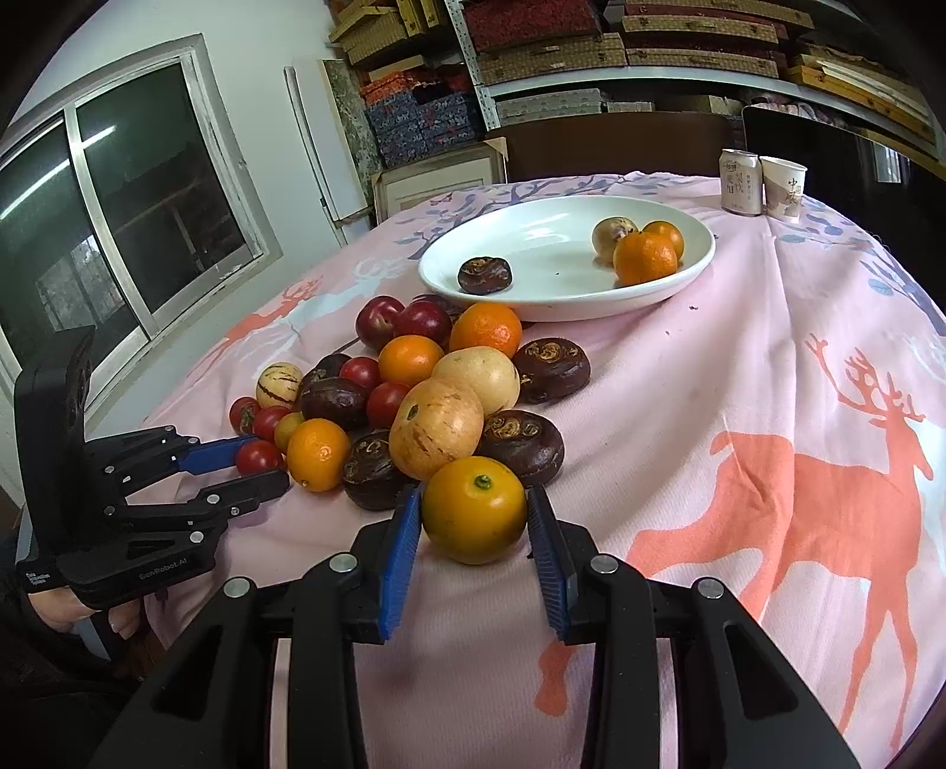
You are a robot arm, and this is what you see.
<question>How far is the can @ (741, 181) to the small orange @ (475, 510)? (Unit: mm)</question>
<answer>518 millimetres</answer>
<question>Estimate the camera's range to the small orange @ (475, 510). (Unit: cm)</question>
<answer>10.6 centimetres</answer>
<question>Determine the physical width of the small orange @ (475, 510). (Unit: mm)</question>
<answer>34 millimetres</answer>
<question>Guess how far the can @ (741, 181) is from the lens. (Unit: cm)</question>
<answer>31.4 centimetres</answer>
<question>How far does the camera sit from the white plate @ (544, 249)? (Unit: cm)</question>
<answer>33.0 centimetres</answer>
